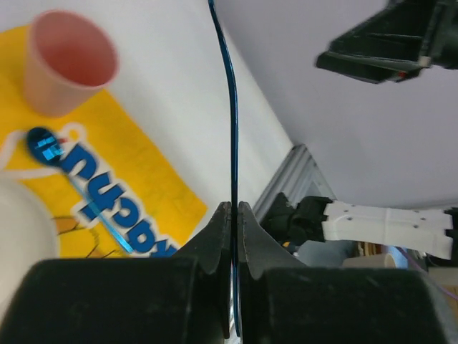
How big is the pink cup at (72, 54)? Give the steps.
Actual size ≈ 11.5 cm
Opposite edges: (68, 111), (75, 13)
Size in pixels = √((75 − 68)² + (111 − 13)²) = 98 px
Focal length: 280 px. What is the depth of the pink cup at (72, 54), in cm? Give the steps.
Distance from the camera = focal length × actual size ÷ size in pixels = 280 × 11.5 ÷ 98 = 32.9 cm
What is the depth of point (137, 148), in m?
0.453
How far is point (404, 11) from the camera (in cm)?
25.4
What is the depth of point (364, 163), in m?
0.788
